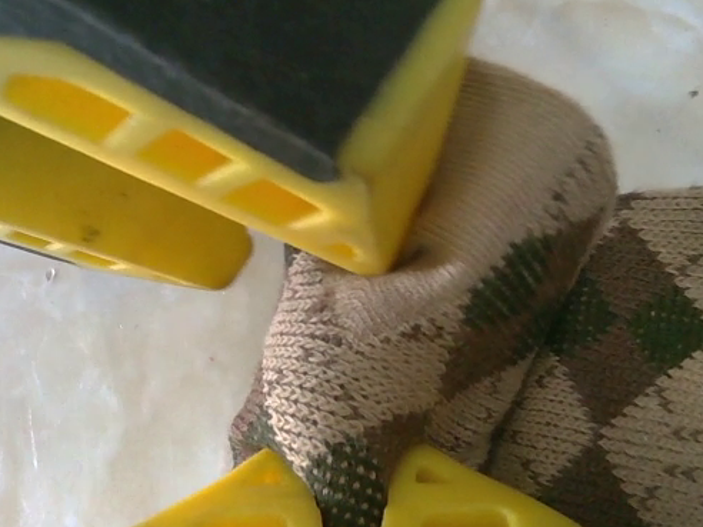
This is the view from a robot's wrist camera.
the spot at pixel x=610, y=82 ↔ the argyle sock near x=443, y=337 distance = 9 cm
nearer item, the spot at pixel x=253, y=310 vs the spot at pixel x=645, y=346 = The spot at pixel x=645, y=346
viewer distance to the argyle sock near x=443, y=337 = 8 cm
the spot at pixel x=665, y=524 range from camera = 9 cm
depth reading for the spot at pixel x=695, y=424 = 10 cm
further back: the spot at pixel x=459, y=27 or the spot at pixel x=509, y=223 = The spot at pixel x=509, y=223
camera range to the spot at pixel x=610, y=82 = 14 cm
